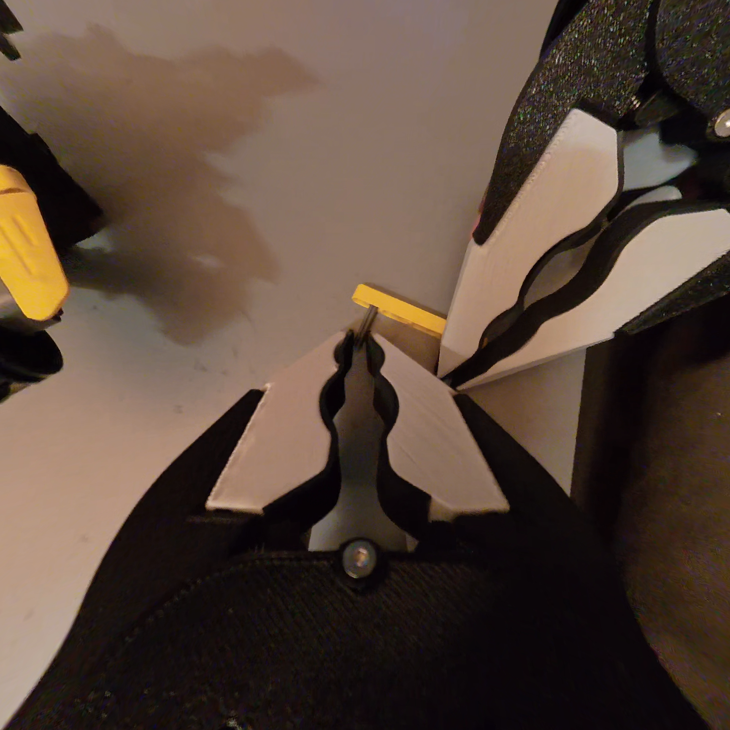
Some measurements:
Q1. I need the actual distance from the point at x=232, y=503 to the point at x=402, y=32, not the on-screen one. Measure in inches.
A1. 11.6 inches

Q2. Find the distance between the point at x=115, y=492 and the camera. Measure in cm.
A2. 13.0 centimetres

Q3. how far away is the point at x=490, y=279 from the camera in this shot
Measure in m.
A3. 0.112 metres

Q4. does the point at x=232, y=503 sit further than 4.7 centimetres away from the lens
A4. yes

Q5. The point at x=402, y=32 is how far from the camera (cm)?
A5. 20.6 centimetres

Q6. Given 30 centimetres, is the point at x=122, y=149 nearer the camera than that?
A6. yes

